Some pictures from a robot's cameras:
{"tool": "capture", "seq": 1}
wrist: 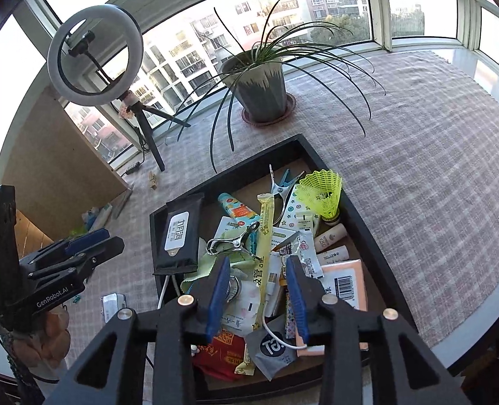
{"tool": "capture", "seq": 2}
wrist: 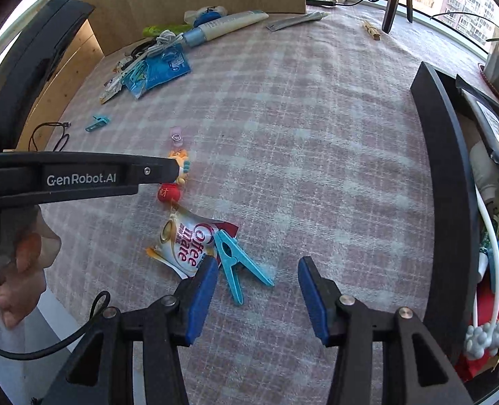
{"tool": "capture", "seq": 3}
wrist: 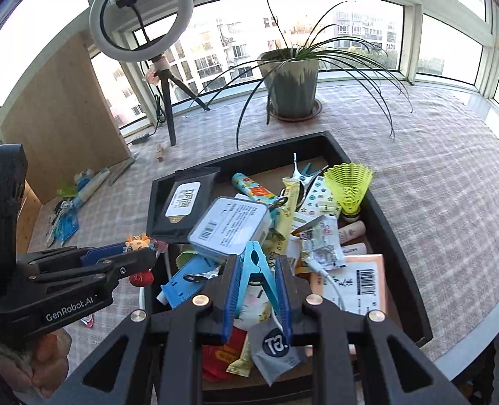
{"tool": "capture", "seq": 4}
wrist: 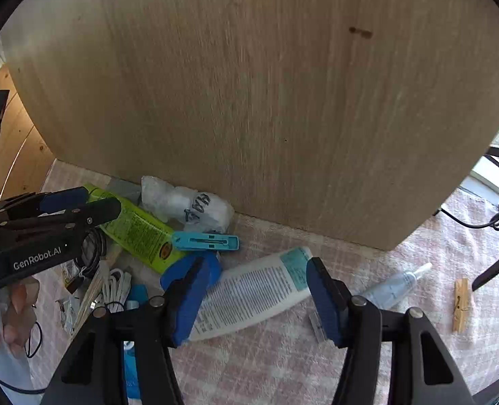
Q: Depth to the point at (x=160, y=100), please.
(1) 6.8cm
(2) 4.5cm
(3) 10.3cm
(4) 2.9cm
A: 3
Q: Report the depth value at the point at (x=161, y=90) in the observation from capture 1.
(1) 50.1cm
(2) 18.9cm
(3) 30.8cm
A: 1
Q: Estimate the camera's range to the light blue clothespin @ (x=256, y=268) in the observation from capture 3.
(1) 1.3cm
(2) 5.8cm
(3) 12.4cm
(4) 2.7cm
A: 3
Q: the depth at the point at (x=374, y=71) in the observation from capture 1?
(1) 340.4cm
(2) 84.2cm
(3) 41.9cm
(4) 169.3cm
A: 3
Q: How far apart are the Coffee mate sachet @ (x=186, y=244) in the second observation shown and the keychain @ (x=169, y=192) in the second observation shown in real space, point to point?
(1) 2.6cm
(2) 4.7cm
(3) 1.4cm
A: 2
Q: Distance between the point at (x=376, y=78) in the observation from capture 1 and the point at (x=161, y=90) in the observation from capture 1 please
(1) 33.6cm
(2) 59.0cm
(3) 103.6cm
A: 2
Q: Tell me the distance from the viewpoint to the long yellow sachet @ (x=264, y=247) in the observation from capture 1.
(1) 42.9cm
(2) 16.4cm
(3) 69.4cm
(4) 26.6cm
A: 4
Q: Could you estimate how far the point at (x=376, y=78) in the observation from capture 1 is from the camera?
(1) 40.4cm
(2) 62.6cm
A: 1
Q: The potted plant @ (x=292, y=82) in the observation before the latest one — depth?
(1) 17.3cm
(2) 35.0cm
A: 2
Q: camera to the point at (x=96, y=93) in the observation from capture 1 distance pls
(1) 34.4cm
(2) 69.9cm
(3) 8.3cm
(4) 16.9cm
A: 1
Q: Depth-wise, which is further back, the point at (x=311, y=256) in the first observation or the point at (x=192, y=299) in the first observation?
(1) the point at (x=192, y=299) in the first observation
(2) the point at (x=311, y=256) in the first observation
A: 2
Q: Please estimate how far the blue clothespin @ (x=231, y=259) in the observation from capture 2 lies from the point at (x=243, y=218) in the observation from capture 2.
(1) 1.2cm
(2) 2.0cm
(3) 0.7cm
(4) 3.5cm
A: 4
